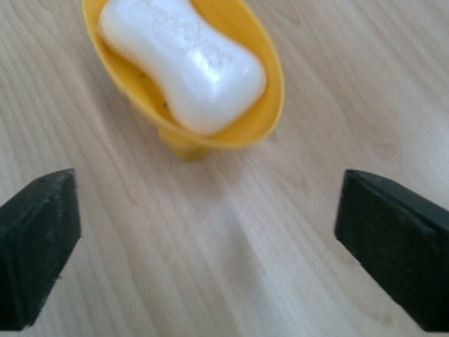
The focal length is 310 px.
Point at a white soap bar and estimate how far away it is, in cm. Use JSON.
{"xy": [205, 70], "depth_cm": 13.7}
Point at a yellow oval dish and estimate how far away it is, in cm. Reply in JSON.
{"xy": [230, 17], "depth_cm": 15.7}
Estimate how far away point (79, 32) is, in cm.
21.3
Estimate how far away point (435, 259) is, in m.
0.062
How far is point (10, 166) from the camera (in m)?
0.185
